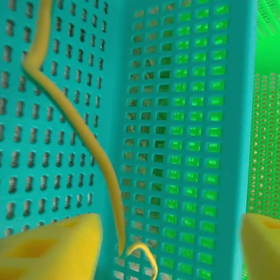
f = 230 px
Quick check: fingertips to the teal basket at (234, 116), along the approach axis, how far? 71 mm.
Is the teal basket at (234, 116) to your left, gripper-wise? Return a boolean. False
